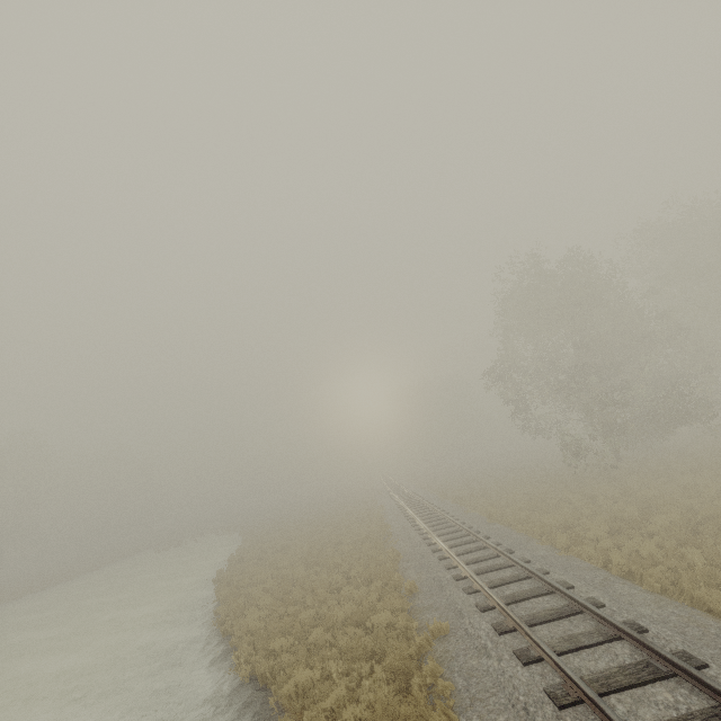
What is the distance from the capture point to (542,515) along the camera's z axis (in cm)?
1836

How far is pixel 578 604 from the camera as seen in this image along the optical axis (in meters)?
8.20

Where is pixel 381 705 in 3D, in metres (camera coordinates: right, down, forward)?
(0.40, 6.63, 6.92)

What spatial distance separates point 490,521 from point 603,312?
20.7 meters

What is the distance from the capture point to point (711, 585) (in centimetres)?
853

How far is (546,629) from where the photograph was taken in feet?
25.2

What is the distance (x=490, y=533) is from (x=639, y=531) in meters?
5.43

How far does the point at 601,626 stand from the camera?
23.7ft

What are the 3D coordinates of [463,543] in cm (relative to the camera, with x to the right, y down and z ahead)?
(431, 765, 1507)

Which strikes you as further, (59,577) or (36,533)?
(36,533)

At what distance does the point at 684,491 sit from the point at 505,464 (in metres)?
28.5

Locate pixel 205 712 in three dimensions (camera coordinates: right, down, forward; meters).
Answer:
(-3.88, 8.83, 9.04)

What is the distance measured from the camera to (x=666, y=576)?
973 centimetres

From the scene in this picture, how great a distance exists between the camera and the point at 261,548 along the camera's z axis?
1020 inches

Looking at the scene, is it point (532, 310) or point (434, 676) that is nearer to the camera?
point (434, 676)

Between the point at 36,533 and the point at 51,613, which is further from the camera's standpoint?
the point at 36,533

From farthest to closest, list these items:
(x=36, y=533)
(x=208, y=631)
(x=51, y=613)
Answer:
(x=36, y=533)
(x=51, y=613)
(x=208, y=631)

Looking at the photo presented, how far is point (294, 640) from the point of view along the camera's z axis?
35.0 feet

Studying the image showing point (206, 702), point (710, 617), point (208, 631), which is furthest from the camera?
point (208, 631)

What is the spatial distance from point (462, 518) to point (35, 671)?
20462mm
